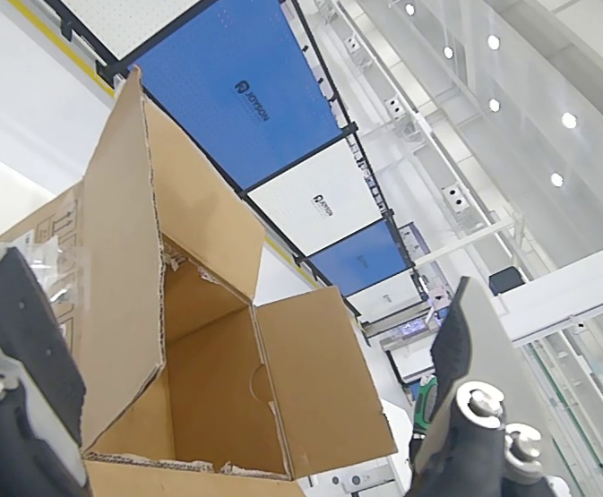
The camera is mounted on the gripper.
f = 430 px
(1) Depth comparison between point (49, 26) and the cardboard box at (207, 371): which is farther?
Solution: Point (49, 26)
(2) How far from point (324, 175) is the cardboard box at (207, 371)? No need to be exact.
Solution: 3.0 m
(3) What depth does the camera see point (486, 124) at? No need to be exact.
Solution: 7.6 m
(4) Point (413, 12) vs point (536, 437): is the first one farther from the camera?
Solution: Yes
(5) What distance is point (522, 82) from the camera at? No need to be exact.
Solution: 6.7 m
